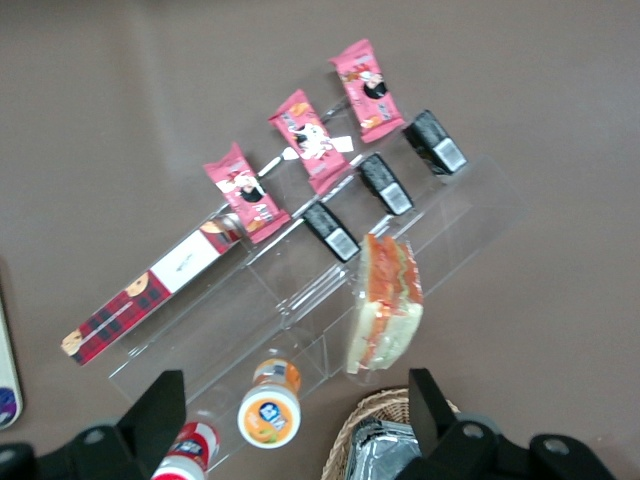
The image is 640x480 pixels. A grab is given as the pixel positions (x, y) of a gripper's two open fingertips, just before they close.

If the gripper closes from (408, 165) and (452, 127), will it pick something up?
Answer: Yes

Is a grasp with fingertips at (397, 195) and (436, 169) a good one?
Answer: No

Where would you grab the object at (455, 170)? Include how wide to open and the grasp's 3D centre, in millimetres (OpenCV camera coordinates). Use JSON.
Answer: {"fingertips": [[407, 161], [454, 132]], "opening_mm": 63, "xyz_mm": [123, -108, 442]}

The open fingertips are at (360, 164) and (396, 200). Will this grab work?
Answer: No

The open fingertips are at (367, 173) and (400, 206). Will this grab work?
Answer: No

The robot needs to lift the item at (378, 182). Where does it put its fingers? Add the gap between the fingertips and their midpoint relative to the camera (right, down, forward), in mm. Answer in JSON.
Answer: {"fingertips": [[364, 200], [400, 174]], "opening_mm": 50, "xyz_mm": [67, -61, 445]}

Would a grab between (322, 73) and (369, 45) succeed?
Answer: No

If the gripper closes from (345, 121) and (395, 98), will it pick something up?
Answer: Yes

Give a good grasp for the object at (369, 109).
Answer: [[340, 108], [388, 84]]

